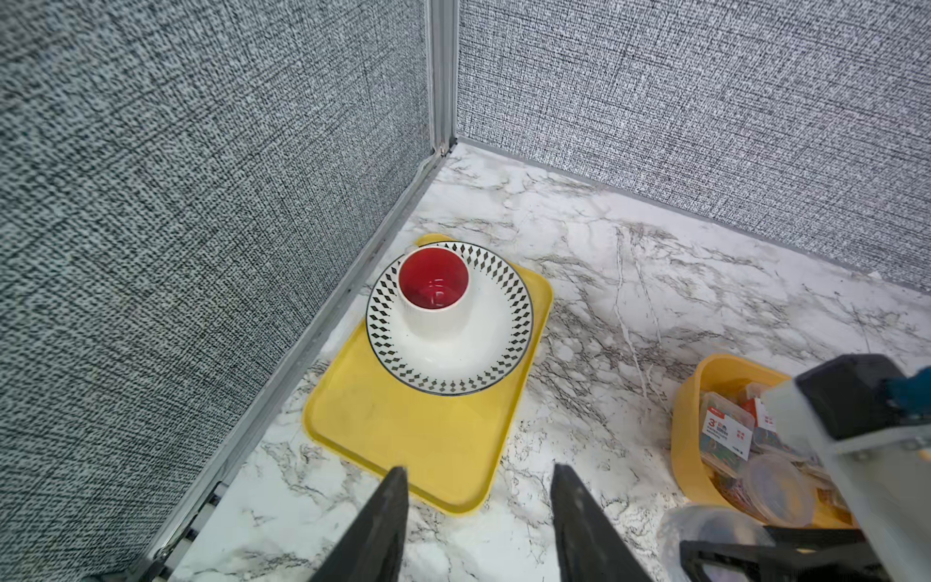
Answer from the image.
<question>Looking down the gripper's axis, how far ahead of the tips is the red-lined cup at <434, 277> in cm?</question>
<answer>30.8 cm.</answer>
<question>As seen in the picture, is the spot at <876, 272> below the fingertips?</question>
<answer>No.</answer>
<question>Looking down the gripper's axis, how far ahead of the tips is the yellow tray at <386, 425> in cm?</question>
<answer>19.8 cm.</answer>
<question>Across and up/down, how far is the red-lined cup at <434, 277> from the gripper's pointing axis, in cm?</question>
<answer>Left by 5.1 cm and down by 7.5 cm.</answer>
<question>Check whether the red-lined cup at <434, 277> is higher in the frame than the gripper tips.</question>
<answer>Yes.</answer>
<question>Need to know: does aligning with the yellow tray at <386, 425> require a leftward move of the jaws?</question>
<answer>Yes.</answer>
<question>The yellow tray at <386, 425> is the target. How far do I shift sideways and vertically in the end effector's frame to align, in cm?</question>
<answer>Left by 9.9 cm and down by 19.3 cm.</answer>
